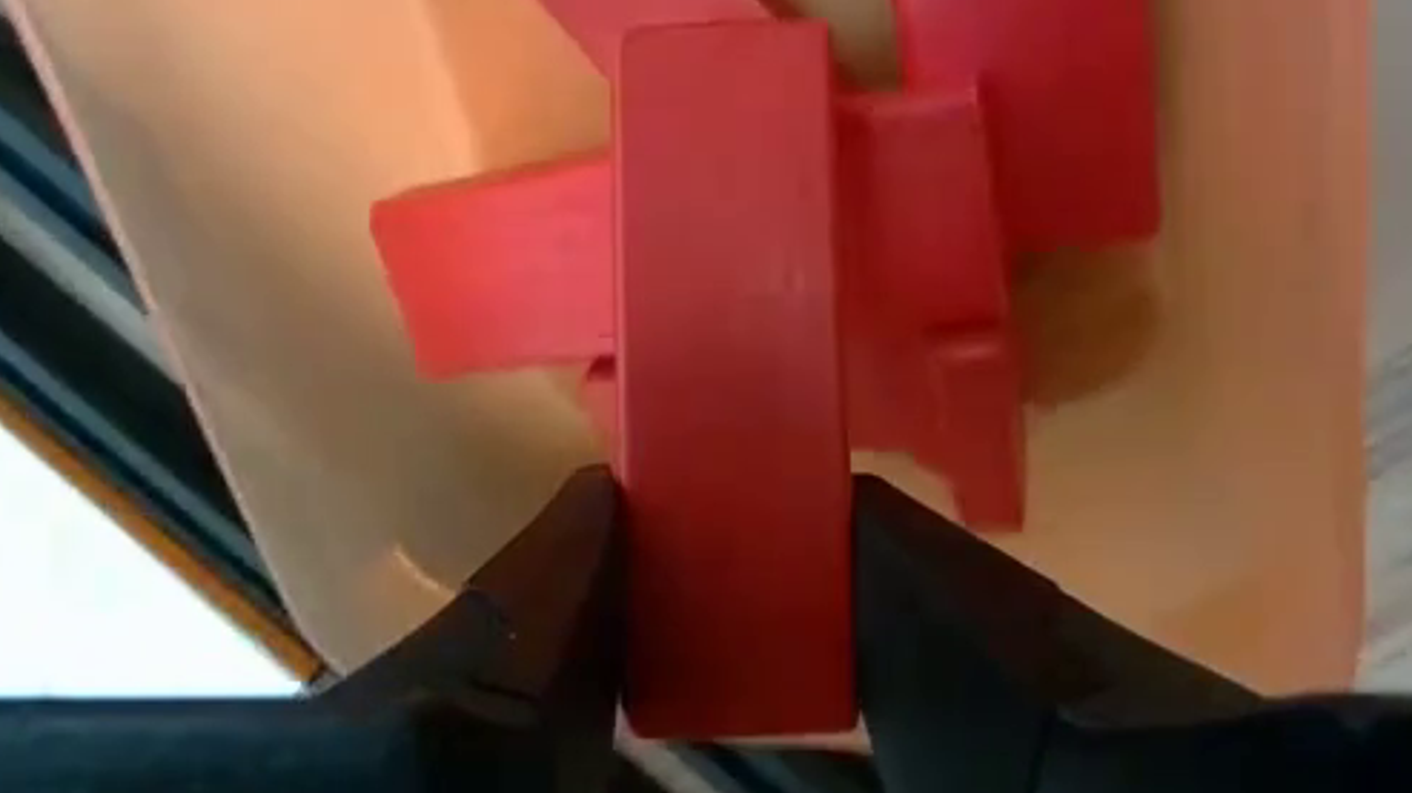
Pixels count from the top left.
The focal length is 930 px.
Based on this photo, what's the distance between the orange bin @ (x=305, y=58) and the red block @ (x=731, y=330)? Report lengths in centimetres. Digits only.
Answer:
9.9
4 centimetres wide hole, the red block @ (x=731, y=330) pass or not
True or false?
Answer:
true
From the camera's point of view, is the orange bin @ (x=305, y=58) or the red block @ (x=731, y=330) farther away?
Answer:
orange bin
